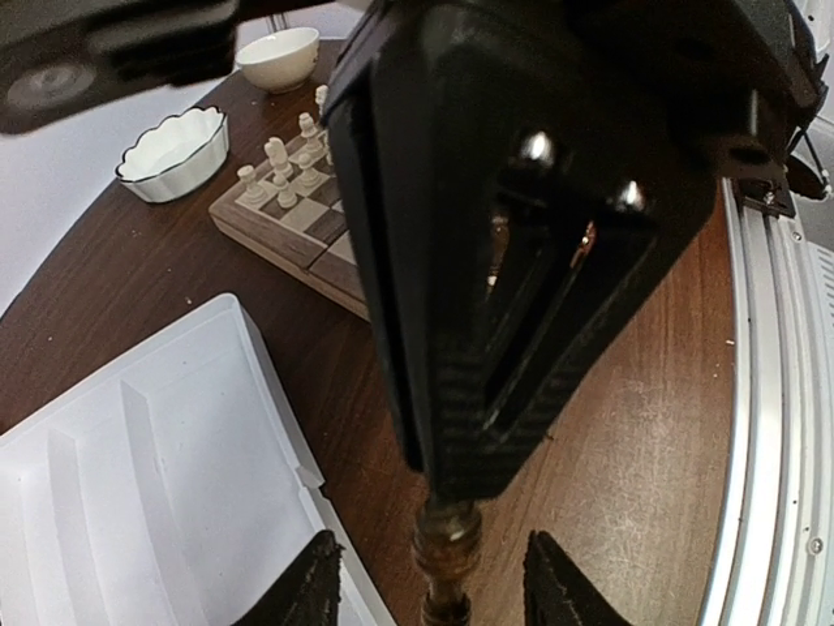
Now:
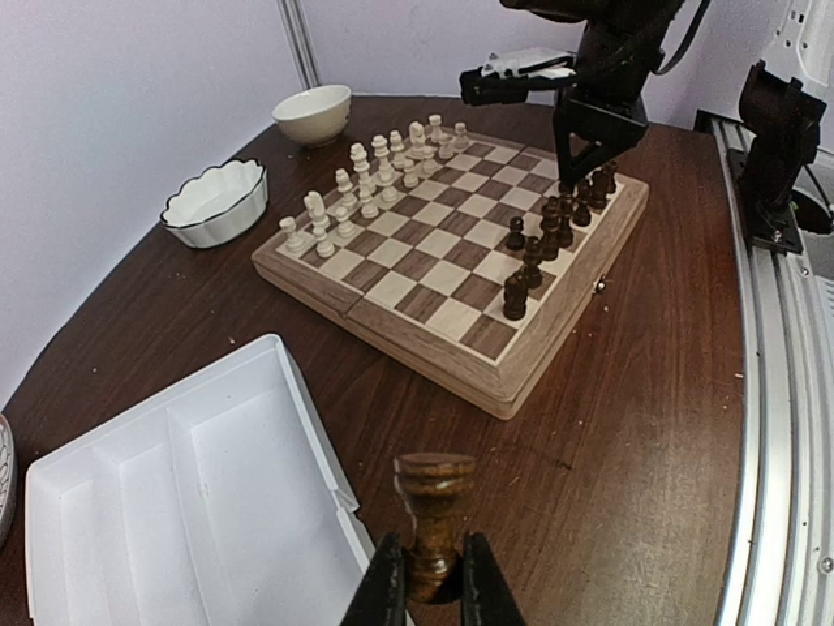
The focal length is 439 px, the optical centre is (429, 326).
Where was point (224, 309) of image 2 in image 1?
[181, 267]
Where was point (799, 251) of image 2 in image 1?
[791, 214]
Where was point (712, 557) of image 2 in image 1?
[700, 536]
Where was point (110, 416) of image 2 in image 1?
[65, 388]
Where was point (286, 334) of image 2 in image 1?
[244, 292]
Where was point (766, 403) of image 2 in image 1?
[758, 373]
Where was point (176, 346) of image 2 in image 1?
[131, 309]
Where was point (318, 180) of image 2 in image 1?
[283, 126]
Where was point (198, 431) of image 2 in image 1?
[154, 401]
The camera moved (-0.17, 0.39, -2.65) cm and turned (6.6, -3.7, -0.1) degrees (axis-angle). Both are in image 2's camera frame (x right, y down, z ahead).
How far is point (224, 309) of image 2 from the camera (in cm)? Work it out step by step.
Match in image 1: (181, 267)
Lens distortion: too large to triangulate
Depth ≈ 39.3 cm
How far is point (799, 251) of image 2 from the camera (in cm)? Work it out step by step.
Match in image 1: (791, 214)
Lens distortion: too large to triangulate
Depth ≈ 32.9 cm
